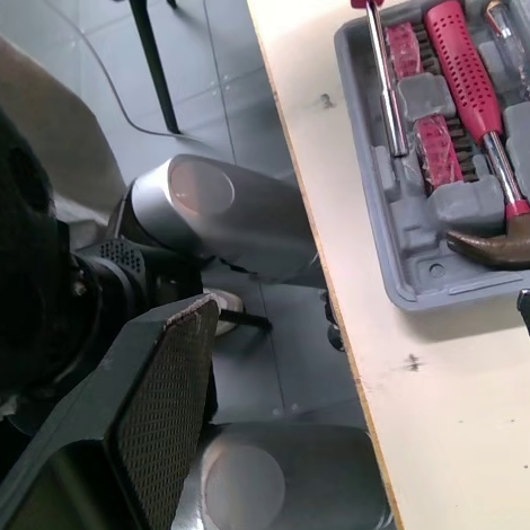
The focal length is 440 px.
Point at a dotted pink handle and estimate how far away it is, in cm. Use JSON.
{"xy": [462, 68], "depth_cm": 25.6}
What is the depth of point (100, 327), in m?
0.258
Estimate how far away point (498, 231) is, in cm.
22.8
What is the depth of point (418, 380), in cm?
22.1
